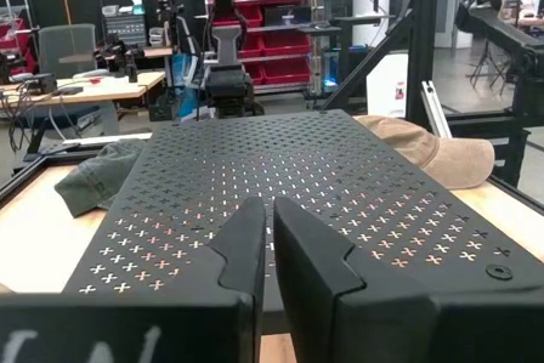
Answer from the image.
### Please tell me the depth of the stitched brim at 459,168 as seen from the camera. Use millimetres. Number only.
552

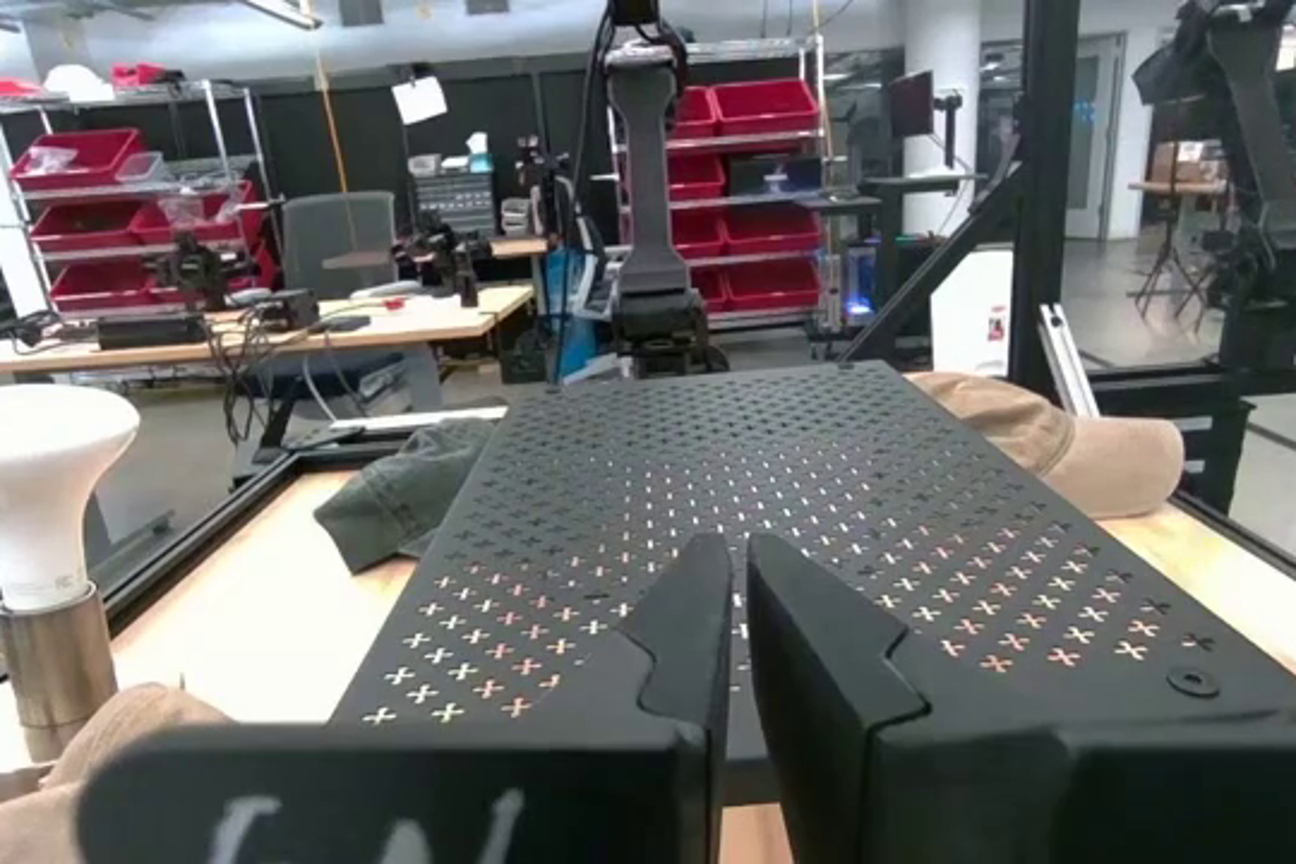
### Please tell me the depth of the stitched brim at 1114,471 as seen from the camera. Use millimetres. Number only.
552

